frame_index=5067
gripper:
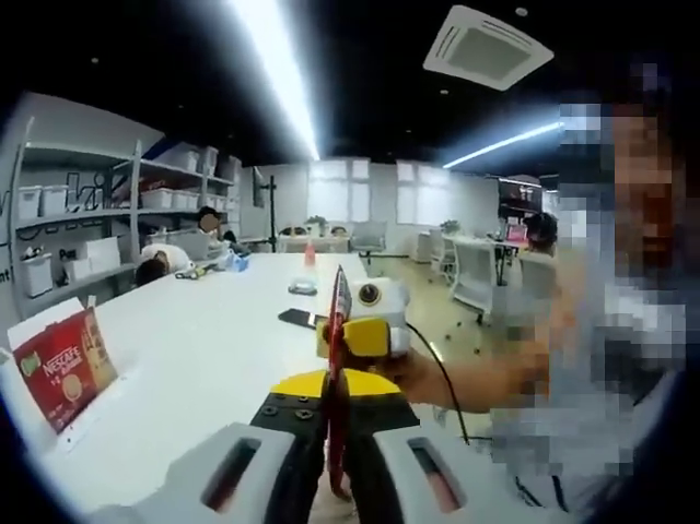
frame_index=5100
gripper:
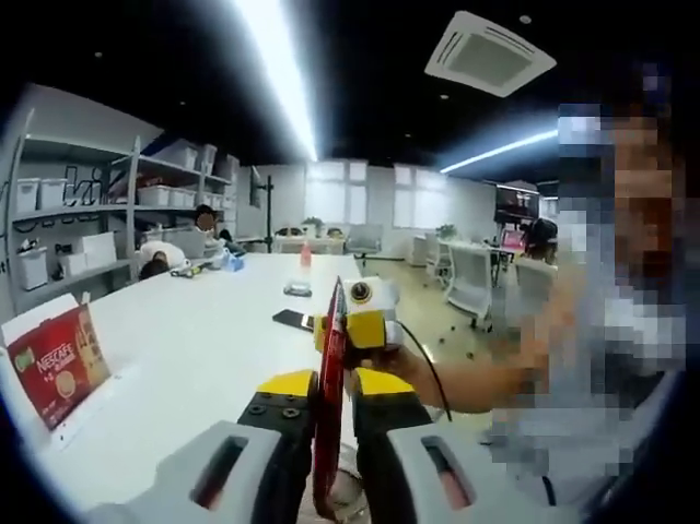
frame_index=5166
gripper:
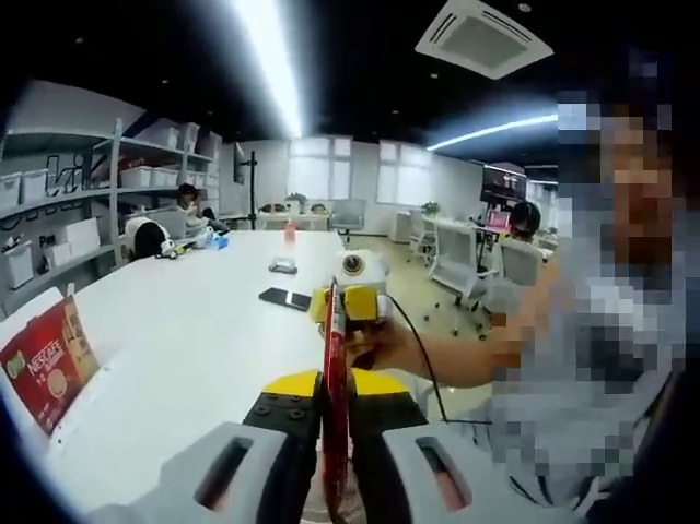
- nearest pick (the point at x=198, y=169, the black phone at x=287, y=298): black phone at x=287, y=298
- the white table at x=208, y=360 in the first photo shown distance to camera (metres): 0.42
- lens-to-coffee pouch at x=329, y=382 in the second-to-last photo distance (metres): 0.11
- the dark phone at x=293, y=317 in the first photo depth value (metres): 0.68
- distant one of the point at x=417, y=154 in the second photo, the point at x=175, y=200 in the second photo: point at x=417, y=154 in the second photo
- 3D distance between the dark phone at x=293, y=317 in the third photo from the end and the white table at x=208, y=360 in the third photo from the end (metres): 0.30
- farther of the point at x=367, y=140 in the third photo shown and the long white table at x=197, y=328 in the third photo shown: point at x=367, y=140 in the third photo shown
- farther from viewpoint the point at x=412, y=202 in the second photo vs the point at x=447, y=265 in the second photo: point at x=412, y=202 in the second photo
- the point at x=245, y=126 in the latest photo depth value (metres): 3.92
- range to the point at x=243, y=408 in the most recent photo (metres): 0.28
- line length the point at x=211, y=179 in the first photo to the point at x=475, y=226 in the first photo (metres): 5.57
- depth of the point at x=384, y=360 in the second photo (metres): 0.24
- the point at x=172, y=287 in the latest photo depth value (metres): 0.65
